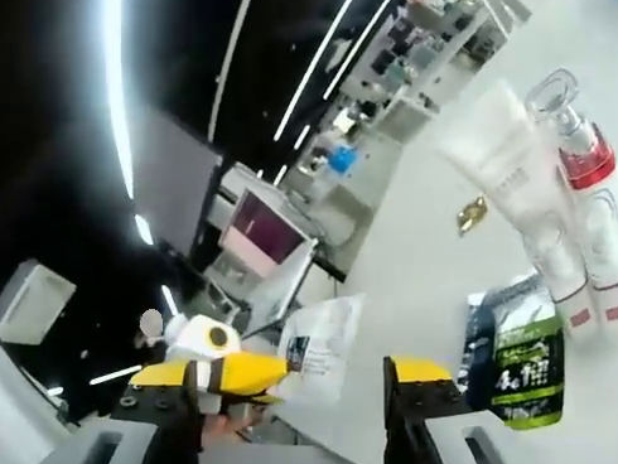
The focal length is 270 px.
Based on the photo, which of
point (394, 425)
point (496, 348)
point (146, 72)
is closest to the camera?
point (394, 425)

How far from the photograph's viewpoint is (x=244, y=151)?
14.700 feet

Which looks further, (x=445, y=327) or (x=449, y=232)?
(x=449, y=232)

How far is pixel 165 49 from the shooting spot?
1853mm

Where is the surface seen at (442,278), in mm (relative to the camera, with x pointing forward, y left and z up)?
(359, -199, -66)

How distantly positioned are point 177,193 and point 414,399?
2.655 feet

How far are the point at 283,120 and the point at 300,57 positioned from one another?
3.999 feet

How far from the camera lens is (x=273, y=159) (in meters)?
4.845

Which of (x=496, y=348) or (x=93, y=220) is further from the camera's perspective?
(x=93, y=220)

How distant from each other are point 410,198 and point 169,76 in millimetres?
2732

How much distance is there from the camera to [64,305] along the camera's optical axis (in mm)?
1902

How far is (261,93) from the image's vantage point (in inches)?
154.60

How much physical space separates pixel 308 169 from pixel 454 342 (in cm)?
479.4

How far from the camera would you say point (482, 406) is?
158 mm

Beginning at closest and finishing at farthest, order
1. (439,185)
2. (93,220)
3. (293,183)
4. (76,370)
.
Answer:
(439,185) → (93,220) → (76,370) → (293,183)

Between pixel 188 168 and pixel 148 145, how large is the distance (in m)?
0.178

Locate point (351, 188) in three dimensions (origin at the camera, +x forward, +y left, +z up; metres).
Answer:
(3.134, -0.505, 0.519)

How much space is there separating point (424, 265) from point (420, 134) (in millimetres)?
846

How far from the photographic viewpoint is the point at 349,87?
421.0cm

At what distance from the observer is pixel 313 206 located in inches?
147.91

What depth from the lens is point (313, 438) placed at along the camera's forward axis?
1.070 feet

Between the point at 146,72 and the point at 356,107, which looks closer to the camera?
the point at 146,72

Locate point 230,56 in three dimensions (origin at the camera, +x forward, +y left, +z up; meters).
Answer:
(2.597, 0.892, 2.127)
